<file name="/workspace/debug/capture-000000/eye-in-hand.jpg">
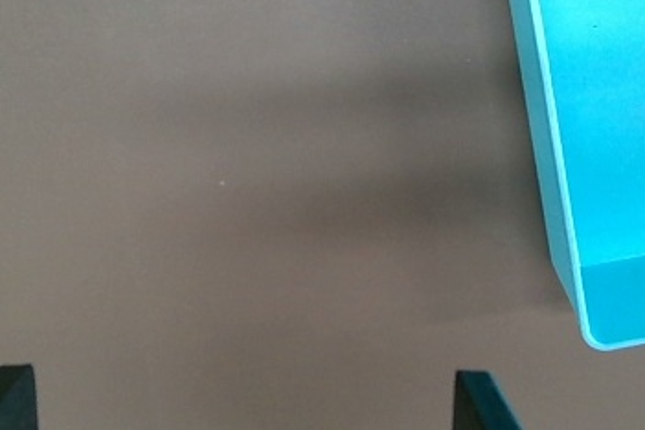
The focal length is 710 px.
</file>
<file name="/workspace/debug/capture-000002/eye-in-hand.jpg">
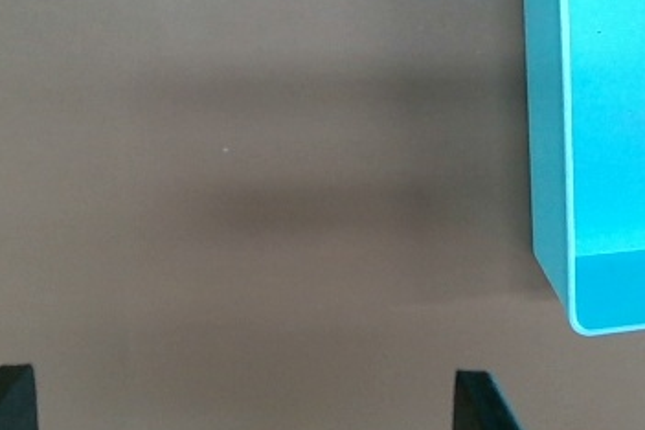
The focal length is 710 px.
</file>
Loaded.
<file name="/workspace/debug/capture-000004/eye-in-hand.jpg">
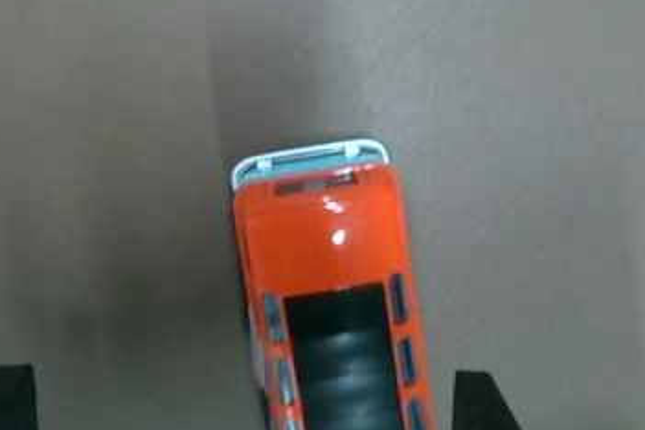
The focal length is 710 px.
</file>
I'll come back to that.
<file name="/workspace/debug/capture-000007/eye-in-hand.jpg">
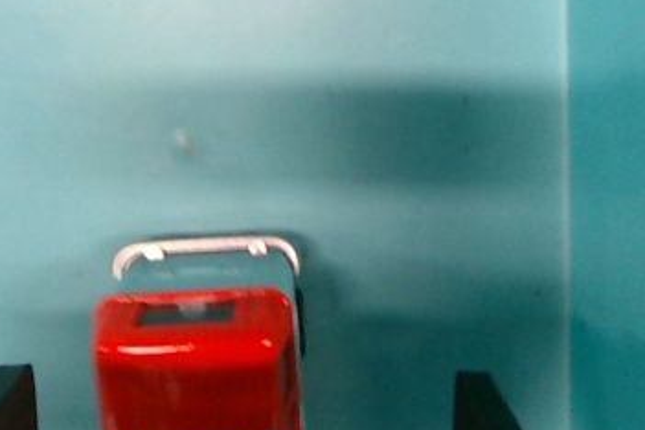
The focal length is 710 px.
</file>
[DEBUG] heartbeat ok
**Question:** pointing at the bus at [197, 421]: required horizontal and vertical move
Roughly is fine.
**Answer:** To center the bus at [197, 421] on the tool axis, the gripper moves 11 millimeters to the left and 1 millimeter down.

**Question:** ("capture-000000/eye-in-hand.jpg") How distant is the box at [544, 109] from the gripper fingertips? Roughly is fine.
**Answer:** From the end effector fingertips to the box at [544, 109] it is 303 millimeters.

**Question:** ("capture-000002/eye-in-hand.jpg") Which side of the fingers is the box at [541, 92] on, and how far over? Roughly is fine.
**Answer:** The lateral move that lines the hand up with the box at [541, 92] is 180 millimeters to the right.

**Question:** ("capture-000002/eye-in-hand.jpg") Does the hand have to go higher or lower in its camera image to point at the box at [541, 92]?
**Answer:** Judging by the wrist camera, the tool tip reaches alignment with the box at [541, 92] by moving up.

